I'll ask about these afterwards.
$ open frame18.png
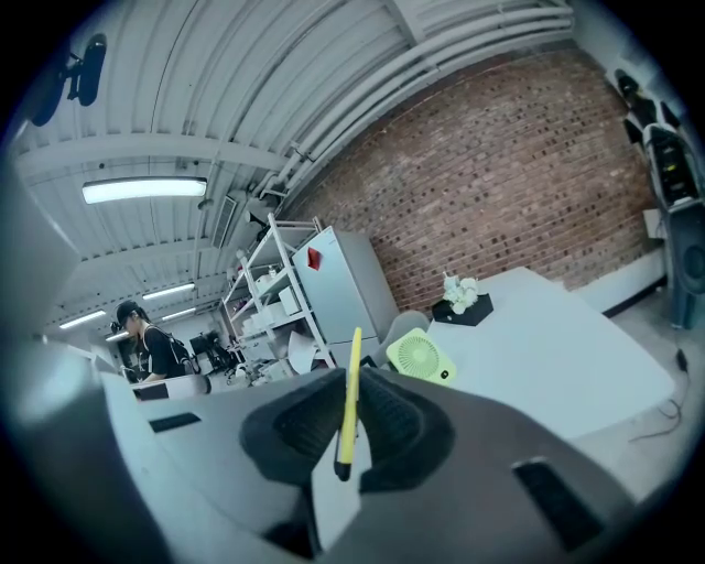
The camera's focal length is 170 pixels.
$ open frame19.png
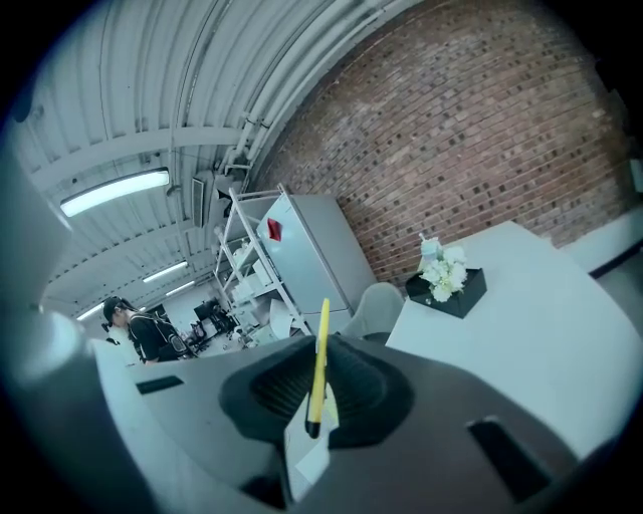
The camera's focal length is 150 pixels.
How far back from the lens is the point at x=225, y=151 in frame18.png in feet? Approximately 3.8 feet.
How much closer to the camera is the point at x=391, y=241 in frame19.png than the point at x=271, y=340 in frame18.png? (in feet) 2.3 feet.
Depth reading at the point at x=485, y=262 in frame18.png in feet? Approximately 3.7 feet.
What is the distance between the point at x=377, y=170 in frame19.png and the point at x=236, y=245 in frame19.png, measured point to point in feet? Approximately 7.0 feet.
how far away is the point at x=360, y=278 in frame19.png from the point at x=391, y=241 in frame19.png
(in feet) Approximately 1.4 feet.
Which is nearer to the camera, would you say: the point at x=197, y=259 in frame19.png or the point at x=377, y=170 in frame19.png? The point at x=377, y=170 in frame19.png.
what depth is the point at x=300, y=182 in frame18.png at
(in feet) Approximately 5.9 feet.
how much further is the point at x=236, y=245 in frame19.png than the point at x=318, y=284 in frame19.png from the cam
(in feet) Approximately 3.8 feet.
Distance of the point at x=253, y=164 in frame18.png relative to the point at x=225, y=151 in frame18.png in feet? Approximately 1.1 feet.
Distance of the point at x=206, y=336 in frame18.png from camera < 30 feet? Yes.
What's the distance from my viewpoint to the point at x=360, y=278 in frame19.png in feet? Approximately 3.8 feet.
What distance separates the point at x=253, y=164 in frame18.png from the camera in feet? Approximately 4.7 feet.
